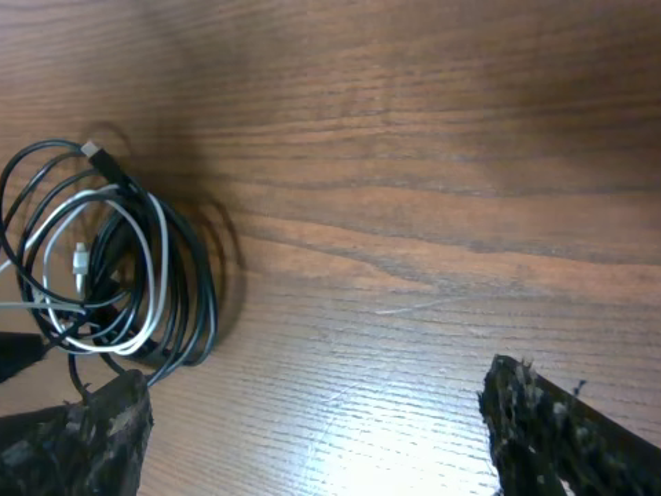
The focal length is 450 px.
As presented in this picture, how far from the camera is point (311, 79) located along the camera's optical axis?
0.26 metres

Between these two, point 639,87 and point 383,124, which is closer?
point 639,87

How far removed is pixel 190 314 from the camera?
28.0 cm

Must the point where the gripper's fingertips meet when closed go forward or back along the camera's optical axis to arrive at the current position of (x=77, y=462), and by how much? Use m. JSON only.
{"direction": "back", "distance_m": 0.026}

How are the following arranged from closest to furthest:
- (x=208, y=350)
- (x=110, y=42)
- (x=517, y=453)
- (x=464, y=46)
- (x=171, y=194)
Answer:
(x=517, y=453), (x=464, y=46), (x=208, y=350), (x=171, y=194), (x=110, y=42)

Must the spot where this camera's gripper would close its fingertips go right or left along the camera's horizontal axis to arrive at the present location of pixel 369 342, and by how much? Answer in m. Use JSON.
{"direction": "right", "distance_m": 0.026}

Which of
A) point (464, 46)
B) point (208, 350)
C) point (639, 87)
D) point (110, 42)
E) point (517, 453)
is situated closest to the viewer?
point (517, 453)

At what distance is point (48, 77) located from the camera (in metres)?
0.35

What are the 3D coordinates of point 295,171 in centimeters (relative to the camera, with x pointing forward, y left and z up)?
(25.7, 2.1, 4.4)

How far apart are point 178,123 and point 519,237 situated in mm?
221

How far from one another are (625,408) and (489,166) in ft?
0.39

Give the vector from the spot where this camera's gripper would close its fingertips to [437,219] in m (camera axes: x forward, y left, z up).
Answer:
(0.130, -0.059, 0.048)

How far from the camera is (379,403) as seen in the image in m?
0.23

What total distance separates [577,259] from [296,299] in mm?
140

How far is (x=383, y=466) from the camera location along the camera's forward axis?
0.23m

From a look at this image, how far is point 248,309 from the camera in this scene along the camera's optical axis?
26.6 centimetres

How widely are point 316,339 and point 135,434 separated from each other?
6.39 inches

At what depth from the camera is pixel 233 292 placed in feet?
0.89

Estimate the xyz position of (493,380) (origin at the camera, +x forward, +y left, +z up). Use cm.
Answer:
(9.3, -3.3, -2.7)

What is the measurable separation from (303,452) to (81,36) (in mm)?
344

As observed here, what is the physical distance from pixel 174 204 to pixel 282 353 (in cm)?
12.3

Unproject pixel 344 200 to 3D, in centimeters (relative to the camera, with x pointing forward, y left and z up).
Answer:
(24.4, -0.7, 2.6)

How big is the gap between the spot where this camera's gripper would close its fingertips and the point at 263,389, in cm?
17.6

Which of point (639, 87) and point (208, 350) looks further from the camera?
point (208, 350)

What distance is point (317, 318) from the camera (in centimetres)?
24.9

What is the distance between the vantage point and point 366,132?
240mm

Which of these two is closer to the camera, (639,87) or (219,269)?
(639,87)
